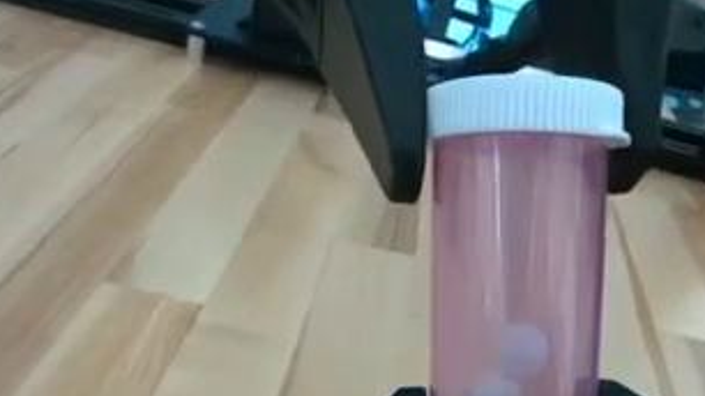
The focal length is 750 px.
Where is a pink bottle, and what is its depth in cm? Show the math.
Pixel: (526, 125)
Edge pixels: (434, 329), (600, 329)
Apparent size = 600 − 434 = 166 px
Actual size ≈ 2.1 cm
Distance = focal length × actual size / apparent size = 750 × 2.1 / 166 = 9.5 cm
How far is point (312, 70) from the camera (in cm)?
54.9
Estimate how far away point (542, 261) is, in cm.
9.0
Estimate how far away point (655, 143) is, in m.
0.10
